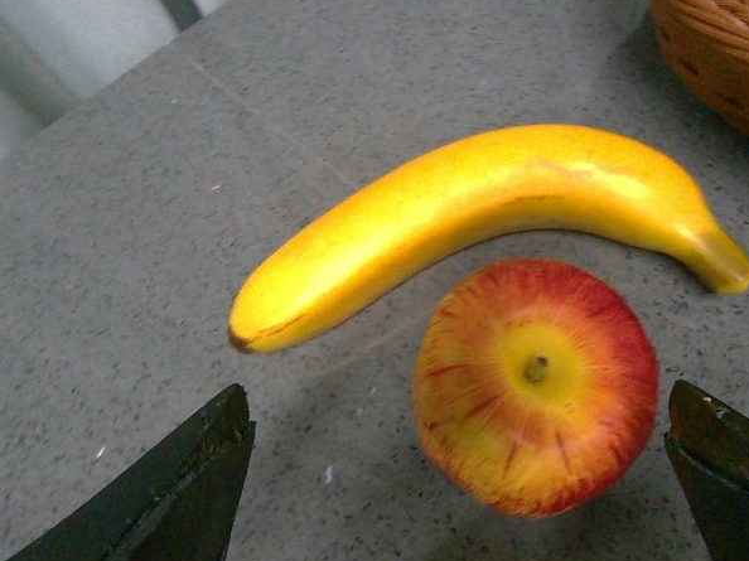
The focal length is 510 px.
fingertip-nearest of the apple at (535, 383), the banana at (479, 219) = apple
